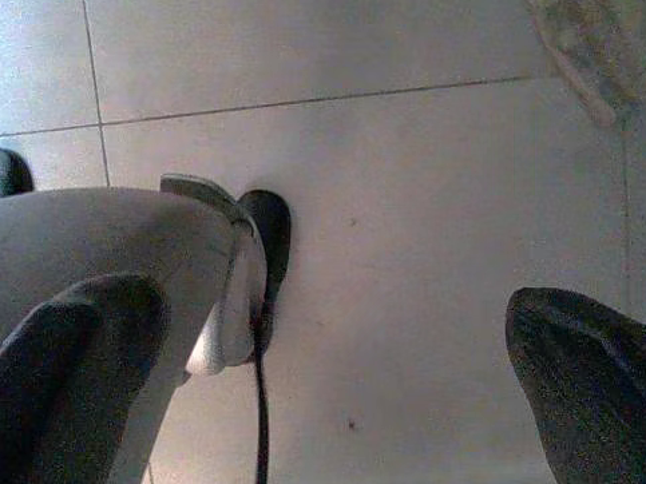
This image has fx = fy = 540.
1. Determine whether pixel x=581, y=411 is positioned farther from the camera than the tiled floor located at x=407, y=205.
no
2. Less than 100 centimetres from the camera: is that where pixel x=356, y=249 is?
yes
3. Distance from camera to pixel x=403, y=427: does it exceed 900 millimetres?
no
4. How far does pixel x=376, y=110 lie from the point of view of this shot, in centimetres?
58.6 centimetres
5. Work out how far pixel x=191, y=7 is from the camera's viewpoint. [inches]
22.3 inches
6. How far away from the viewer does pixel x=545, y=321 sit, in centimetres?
8.7 centimetres
